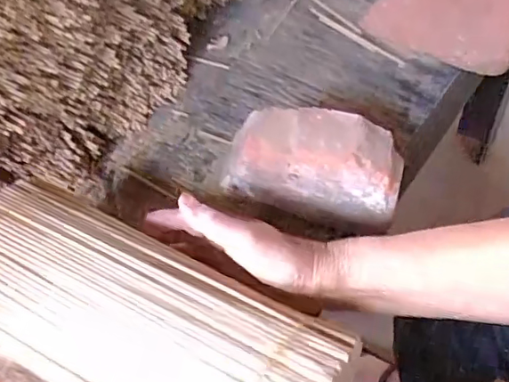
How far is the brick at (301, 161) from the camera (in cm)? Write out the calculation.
Endpoints: (232, 141), (401, 185)
True size ≈ 16.0 cm
Size in pixels = sqrt((401 - 232)^2 + (185 - 141)^2) = 175 px
Focal length ≈ 560 px
Depth = focal length * true size / size in pixels = 560 * 16.0 / 175 = 51.2 cm
